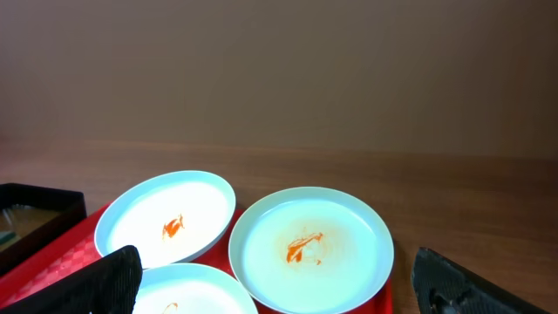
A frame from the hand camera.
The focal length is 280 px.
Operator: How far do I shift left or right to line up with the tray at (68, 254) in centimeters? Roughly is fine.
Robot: Left by 27 cm
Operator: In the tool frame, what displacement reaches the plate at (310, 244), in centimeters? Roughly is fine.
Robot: Right by 4 cm, down by 17 cm and forward by 19 cm
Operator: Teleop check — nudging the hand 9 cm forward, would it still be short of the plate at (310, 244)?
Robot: Yes
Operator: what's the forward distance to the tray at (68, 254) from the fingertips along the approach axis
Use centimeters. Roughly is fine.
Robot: 20 cm
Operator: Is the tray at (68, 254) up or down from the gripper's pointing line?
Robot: Down
